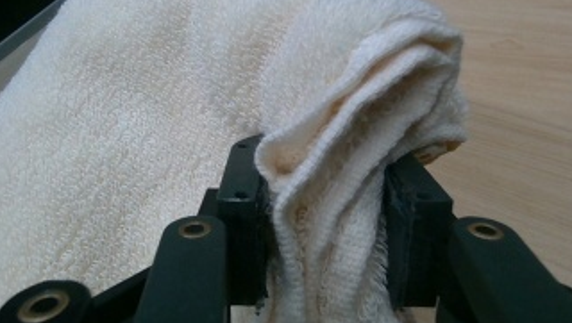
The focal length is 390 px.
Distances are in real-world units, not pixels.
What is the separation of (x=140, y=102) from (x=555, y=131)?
0.238 m

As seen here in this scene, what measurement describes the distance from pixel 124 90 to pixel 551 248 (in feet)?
0.684

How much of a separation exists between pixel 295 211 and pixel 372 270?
0.021m

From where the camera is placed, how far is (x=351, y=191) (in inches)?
3.22

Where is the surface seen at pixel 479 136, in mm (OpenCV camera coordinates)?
(122, -16, 245)

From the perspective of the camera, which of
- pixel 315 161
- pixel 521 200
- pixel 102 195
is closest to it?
pixel 315 161

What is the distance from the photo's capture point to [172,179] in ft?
0.317

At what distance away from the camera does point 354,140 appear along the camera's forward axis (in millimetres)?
82

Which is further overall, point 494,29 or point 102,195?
point 494,29

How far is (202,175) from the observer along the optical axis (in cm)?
9.5

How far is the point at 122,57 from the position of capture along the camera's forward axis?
105 millimetres

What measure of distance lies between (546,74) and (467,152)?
8.2 cm

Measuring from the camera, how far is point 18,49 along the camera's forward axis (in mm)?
372

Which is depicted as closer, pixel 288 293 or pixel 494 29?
pixel 288 293

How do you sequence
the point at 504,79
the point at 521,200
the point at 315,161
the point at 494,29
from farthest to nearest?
1. the point at 494,29
2. the point at 504,79
3. the point at 521,200
4. the point at 315,161

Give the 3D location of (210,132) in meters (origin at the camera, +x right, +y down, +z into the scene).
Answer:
(-0.019, -0.007, 0.097)

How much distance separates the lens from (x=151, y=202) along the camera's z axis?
0.319ft

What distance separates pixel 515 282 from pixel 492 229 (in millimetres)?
15

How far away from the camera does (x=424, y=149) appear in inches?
3.66

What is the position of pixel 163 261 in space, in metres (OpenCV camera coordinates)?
(-0.019, 0.016, 0.061)

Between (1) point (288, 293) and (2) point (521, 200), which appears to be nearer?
(1) point (288, 293)

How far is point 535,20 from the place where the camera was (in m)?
0.288
